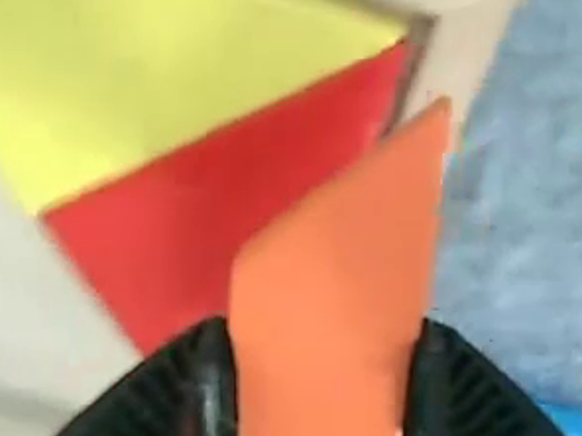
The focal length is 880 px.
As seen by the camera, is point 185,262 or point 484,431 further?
point 185,262

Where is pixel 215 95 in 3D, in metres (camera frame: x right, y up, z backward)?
(-0.012, 0.019, -0.137)

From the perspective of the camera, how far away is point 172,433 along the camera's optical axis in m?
0.101

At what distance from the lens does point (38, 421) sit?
6.86 inches

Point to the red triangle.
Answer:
(174, 234)

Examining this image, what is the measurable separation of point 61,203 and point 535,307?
0.281ft

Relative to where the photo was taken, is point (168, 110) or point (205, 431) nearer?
point (205, 431)

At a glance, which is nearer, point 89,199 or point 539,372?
point 89,199

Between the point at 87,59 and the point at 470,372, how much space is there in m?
0.074

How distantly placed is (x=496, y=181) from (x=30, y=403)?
98 mm

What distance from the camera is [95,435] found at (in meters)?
0.099

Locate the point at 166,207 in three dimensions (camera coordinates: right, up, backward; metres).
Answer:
(-0.020, 0.002, -0.147)

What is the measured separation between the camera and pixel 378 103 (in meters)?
0.135

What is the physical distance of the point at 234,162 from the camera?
5.59 inches

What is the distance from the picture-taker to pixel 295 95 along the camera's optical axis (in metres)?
0.136

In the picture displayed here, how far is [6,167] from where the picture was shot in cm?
14.7

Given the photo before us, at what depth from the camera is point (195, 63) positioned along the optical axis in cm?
13.5
